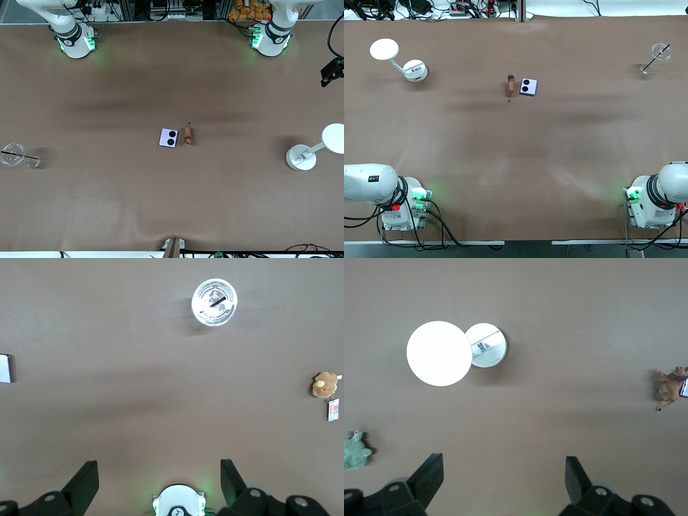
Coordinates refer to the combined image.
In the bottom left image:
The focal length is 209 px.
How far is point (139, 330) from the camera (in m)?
0.60
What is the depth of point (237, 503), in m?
0.10
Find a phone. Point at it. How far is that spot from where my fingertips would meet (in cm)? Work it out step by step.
Where the fingertips would meet: pixel (159, 463), depth ≈ 16.4 cm
Phone: pixel (6, 368), depth ≈ 61.8 cm
Forward = object depth - fingertip depth = 61.8 - 16.4 = 45.4 cm
Right of the fingertips ≈ -49.1 cm
Down from the fingertips ≈ -11.8 cm
Distance = √(forward² + right² + down²) = √(45.4² + (-49.1)² + (-11.8)²) = 67.9 cm
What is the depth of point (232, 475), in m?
0.12
